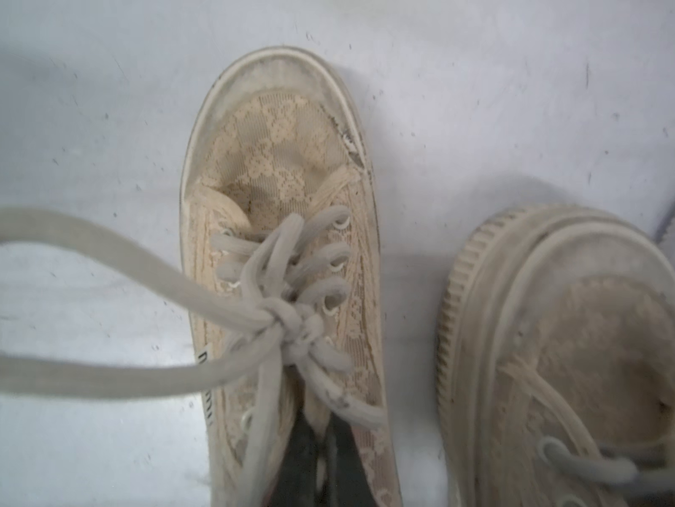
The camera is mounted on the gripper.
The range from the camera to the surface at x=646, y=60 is 179 mm.
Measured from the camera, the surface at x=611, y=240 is 114 mm away.
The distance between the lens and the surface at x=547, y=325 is 113 mm.
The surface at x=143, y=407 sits 150 mm from the camera.
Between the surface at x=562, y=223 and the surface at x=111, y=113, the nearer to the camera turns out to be the surface at x=562, y=223.
